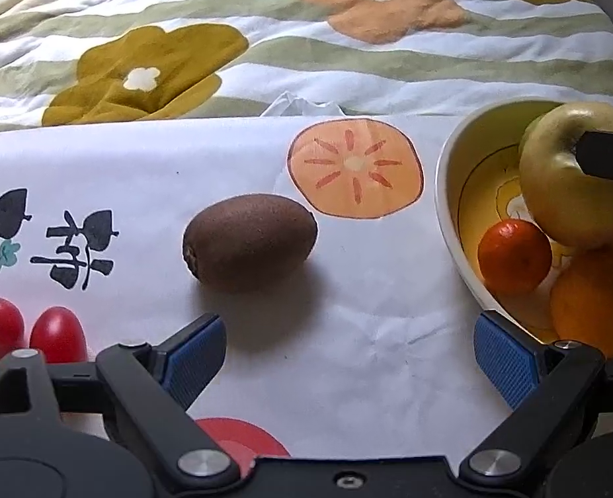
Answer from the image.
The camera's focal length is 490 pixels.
camera depth of pixel 314,327: 242 millimetres.
nearer to lens (pixel 495,398 / pixel 457,66): Pixel 495,398.
range to pixel 64,181: 286 millimetres.
pixel 463,186 camera range: 282 millimetres.
pixel 95,100 depth estimate: 613 millimetres.
pixel 280,400 depth estimate: 221 millimetres.
